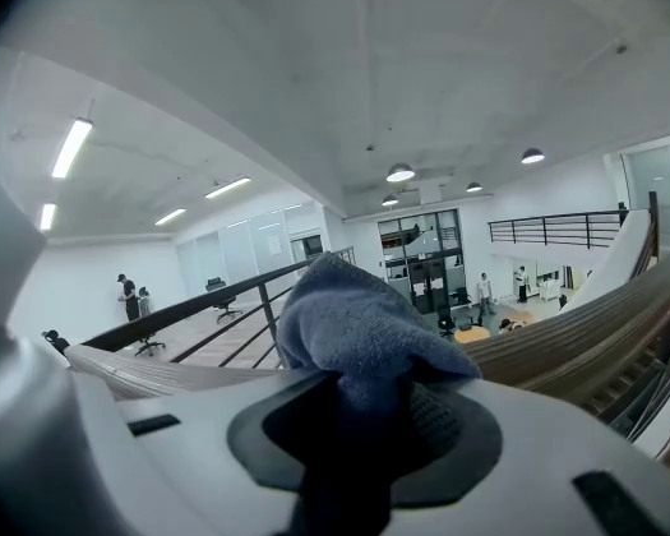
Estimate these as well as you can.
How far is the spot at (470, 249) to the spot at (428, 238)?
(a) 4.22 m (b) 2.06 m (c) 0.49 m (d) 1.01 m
(b) 2.06 m

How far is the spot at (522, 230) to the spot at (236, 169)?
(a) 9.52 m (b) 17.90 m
(a) 9.52 m

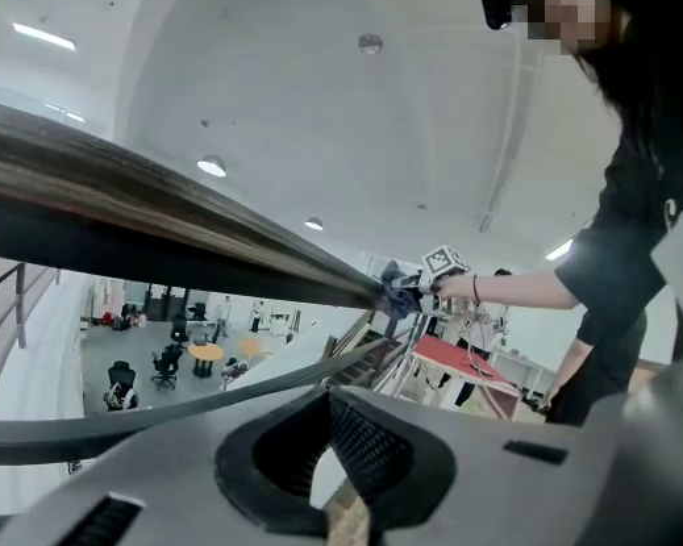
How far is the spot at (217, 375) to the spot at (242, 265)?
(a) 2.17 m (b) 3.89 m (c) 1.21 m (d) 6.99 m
(d) 6.99 m

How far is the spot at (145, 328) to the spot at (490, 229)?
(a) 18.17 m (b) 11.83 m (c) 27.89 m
(b) 11.83 m

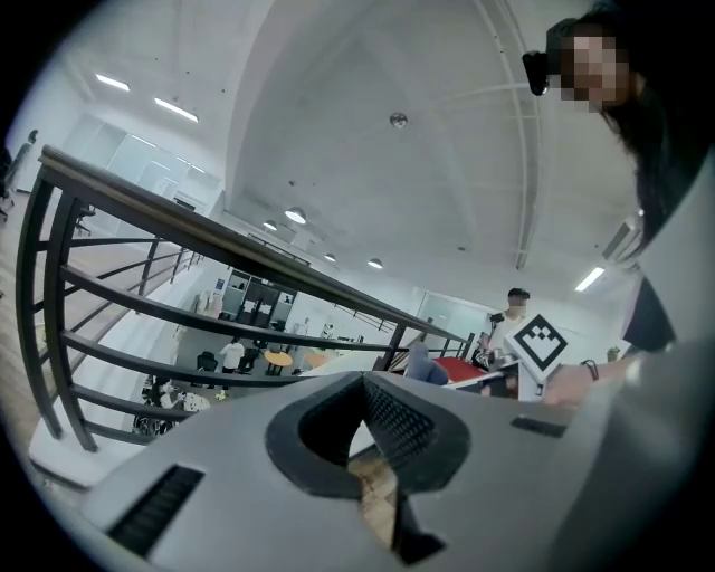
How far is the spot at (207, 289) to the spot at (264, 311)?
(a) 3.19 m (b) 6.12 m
(a) 3.19 m

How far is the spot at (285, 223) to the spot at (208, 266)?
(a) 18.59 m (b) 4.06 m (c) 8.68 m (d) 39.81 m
(b) 4.06 m

